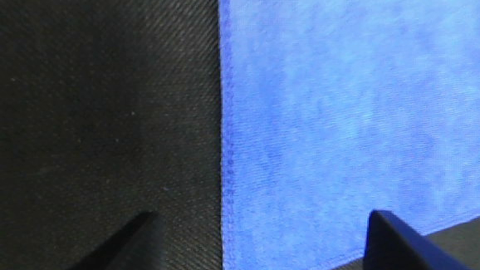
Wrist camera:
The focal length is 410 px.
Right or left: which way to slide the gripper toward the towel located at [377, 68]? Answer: The towel located at [377, 68]? right.
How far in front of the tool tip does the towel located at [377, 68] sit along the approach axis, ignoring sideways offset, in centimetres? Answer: The towel located at [377, 68]: 10.4 centimeters.
